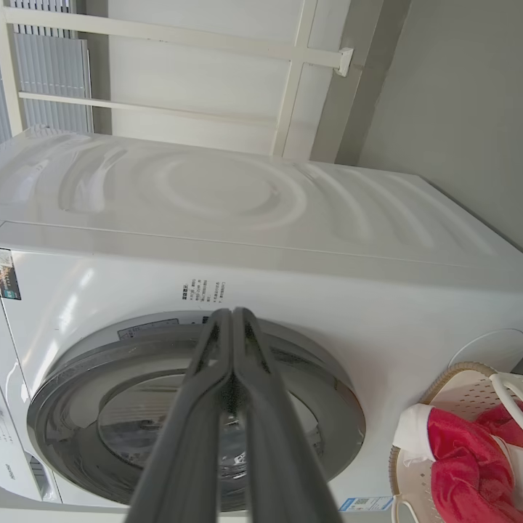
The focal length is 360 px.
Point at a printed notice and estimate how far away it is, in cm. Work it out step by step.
Position in the image: (203, 291)
Endpoints: (181, 289), (224, 292)
Size in the image = sqrt((224 - 181)**2 + (292 - 289)**2) = 43 px
Actual size ~ 4.9 cm
Distance = focal length * actual size / size in the image = 360 * 4.9 / 43 = 41.0 cm
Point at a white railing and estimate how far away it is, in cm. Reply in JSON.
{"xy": [213, 42], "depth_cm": 106.4}
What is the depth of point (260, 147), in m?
1.276
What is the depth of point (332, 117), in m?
1.146
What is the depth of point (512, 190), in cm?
54.3
